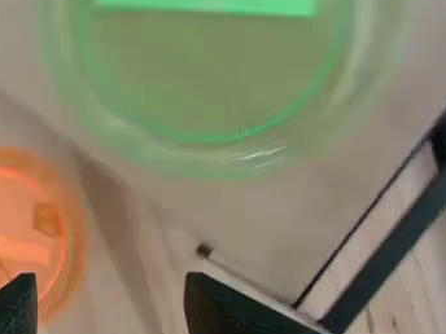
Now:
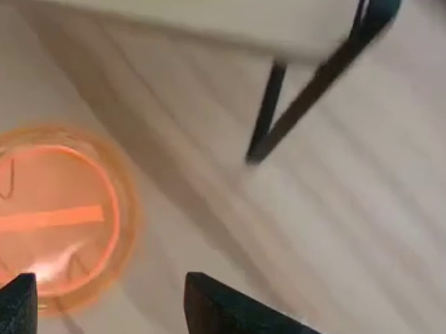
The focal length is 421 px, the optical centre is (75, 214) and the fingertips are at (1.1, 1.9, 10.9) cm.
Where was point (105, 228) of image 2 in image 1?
[47, 271]
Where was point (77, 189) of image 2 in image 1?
[31, 226]
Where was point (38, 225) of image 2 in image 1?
out of view
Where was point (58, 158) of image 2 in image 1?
[22, 189]
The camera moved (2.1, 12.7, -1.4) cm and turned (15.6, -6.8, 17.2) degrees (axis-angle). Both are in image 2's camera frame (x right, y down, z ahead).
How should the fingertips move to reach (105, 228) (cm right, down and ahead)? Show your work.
Same point in image 1: (47, 271)
Lens distortion: small
Corrected for the turn = (47, 271) rotated by (-15.6, 6.8, -17.2) degrees = (134, 393)
Shift in y = 393 - 228 = 165 px
Pixels from centre = 393 - 214 = 179 px
Depth = (focal length * move down - pixels from centre * move ahead) / shift = (421 * 12.7 - 179 * (-1.4)) / 165 = (5346.7 - (-250.6)) / 165 = 5597.3 / 165 = 33.9 cm
Right of the camera = (x - centre x) * depth / focal length = (105 - 75) * 33.9 / 421 = 2.4 cm
Down from the camera = (y - centre y) * depth / focal length = (228 - 214) * 33.9 / 421 = 1.1 cm
Offset = (right, down, depth) - fingertips = (2.4, 1.1, 33.9) - (1.1, 1.9, 10.9) = (1.3, -0.8, 23.0) cm
Is that point where the fingertips would close? no
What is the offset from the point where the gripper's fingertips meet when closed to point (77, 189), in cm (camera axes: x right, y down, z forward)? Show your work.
Same point in image 1: (31, 226)
Lens distortion: small
Corrected for the turn = (31, 226) rotated by (-15.6, 6.8, -17.2) degrees = (103, 348)
Shift in y = 348 - 189 = 159 px
Pixels from centre = 348 - 214 = 134 px
Depth = (focal length * move down - pixels from centre * move ahead) / shift = (421 * 12.7 - 134 * (-1.4)) / 159 = (5346.7 - (-187.6)) / 159 = 5534.3 / 159 = 34.8 cm
Right of the camera = (x - centre x) * depth / focal length = (77 - 75) * 34.8 / 421 = 0.2 cm
Down from the camera = (y - centre y) * depth / focal length = (189 - 214) * 34.8 / 421 = -2.1 cm
Offset = (right, down, depth) - fingertips = (0.2, -2.1, 34.8) - (1.1, 1.9, 10.9) = (-0.9, -4.0, 23.9) cm
Is that point where the fingertips would close? no
